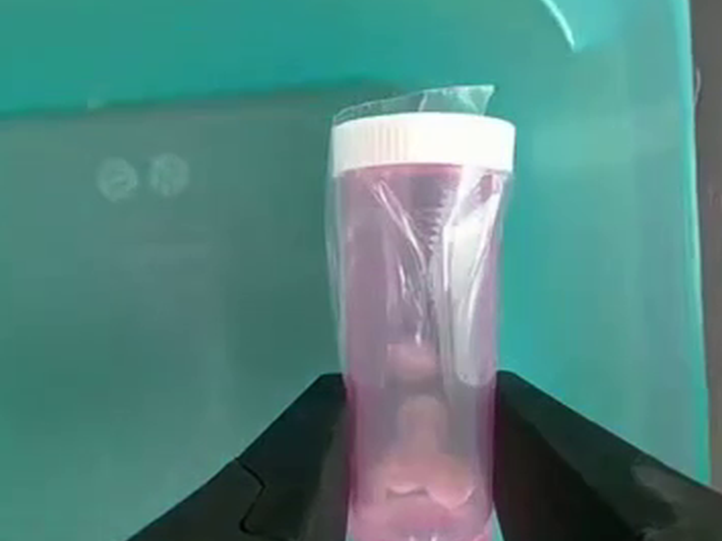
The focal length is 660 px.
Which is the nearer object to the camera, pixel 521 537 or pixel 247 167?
pixel 521 537

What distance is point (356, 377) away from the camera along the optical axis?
9.6 centimetres

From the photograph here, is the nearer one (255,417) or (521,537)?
(521,537)

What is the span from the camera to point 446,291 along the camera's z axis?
0.303ft

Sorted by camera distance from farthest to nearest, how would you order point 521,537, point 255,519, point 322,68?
point 322,68
point 521,537
point 255,519

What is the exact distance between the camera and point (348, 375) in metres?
0.10

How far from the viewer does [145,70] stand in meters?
0.11

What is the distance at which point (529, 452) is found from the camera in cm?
8.3

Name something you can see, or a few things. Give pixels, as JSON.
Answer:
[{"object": "slim pink-clear medicine bottle", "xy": [419, 320]}]

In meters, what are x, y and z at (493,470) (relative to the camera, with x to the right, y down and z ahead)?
(0.019, 0.030, 0.096)

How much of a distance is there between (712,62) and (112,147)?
0.12m

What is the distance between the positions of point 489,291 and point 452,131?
23mm

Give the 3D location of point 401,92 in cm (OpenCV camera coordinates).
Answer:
(0.8, -3.4, 12.9)

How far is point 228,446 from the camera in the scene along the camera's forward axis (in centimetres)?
12.9

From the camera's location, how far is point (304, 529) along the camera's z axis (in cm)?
6.0

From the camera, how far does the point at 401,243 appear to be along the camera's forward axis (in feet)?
0.30

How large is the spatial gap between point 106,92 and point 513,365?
9.1 centimetres
